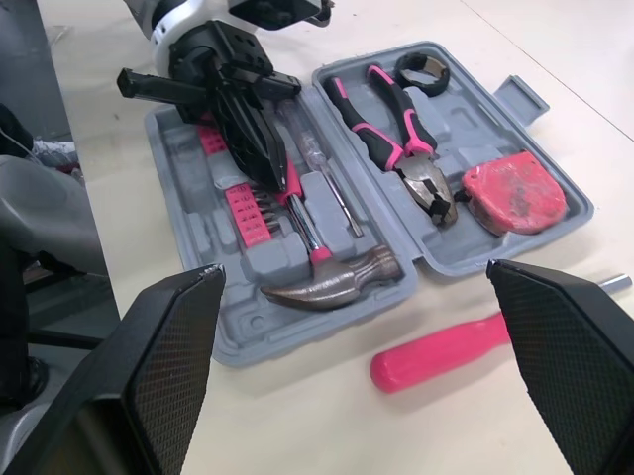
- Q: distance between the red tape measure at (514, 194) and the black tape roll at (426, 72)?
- The 3D distance between the red tape measure at (514, 194) and the black tape roll at (426, 72) comes to 14.2 centimetres.
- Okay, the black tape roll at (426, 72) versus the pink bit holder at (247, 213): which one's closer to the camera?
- When the black tape roll at (426, 72) and the pink bit holder at (247, 213) are compared by distance to the camera, the closer is the pink bit holder.
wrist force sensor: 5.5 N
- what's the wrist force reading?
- The wrist force sensor reads 5.5 N.
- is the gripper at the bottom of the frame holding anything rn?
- No, its two black fingers are wide open with nothing gripped between them.
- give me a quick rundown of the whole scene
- An open grey tool case sits on a pale tabletop, with a hammer, pliers, a pink bit holder and a red tape measure inside. A tool with a pink handle lies on the table outside the case. Another robot arm reaches in over the case from the top left, and this camera's own gripper fingers show at the bottom.
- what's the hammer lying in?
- the open grey toolbox
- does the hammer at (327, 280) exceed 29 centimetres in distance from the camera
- No.
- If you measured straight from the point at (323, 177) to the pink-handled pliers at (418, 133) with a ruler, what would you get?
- Measured in 3D, the distance from the point at (323, 177) to the pink-handled pliers at (418, 133) is 7.7 centimetres.
